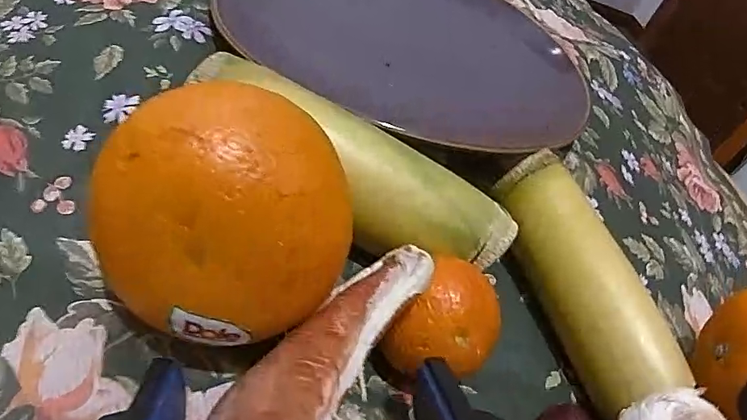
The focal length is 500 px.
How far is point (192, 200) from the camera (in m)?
0.10
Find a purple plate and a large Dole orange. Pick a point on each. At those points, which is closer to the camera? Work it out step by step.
Purple plate: at (410, 45), depth ≈ 23.9 cm
Large Dole orange: at (221, 213), depth ≈ 10.2 cm
Comparison: 10.2 < 23.9
Closer to the camera: large Dole orange
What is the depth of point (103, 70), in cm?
17.7
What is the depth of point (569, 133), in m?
0.19
